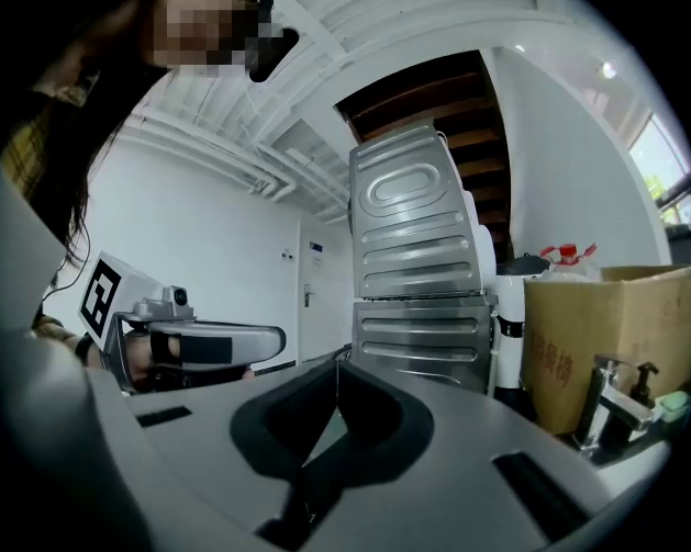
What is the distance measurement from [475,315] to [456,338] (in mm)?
92

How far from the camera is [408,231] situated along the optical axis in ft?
1.906

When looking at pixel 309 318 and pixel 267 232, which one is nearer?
pixel 267 232

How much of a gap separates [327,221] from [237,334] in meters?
2.823

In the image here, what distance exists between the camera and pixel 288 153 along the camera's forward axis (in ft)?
4.406

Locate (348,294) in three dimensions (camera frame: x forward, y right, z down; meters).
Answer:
(3.035, 0.061, 0.346)

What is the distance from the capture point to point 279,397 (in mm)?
59

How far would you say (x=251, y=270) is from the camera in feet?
5.446

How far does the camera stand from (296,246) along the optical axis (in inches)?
86.74

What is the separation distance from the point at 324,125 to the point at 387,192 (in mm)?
1106

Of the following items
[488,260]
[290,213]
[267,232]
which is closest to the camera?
[488,260]

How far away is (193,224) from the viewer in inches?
47.33

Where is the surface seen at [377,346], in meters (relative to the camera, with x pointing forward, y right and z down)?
(0.595, 0.121, 0.267)

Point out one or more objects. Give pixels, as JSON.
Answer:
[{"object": "red-capped jug", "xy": [569, 256]}, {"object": "chrome faucet", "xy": [602, 410]}, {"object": "cardboard box", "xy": [608, 324]}, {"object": "small dark pump bottle", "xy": [643, 391]}]

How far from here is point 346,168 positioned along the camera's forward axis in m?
1.910

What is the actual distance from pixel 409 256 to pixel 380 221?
0.191 m

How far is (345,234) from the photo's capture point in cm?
318.2

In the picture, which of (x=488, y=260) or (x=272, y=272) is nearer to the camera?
(x=488, y=260)
